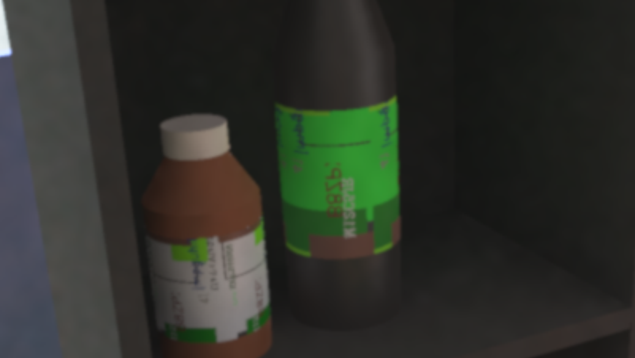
As the crow flies, the bottle @ <206, 251> to the spot at pixel <436, 322> is 13.1 centimeters.
The spot at pixel <436, 322> sits 52.7 centimeters from the camera.
The spot at pixel <566, 287> has a depth from the camera of 55.8 centimeters.
The camera is separated from the bottle @ <206, 251> by 47.3 centimeters.
Of the spot at pixel <148, 301> and the spot at pixel <311, 124>, the camera is farther from the spot at pixel <148, 301>.
The distance between the camera and the spot at pixel <529, 323> comes out to 51.9 centimeters.
The range from the camera to the spot at pixel <236, 257> is 48.0 centimeters.
